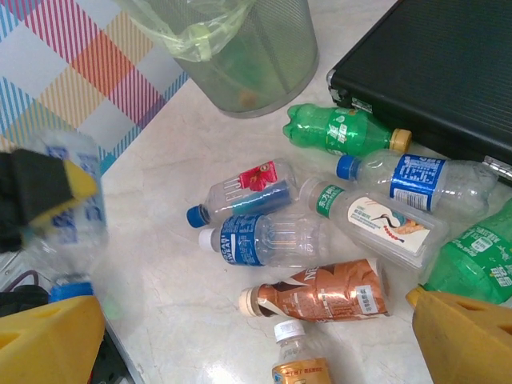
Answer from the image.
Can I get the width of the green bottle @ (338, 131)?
54 millimetres
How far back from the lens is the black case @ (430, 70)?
362 millimetres
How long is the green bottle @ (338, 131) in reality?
158 millimetres
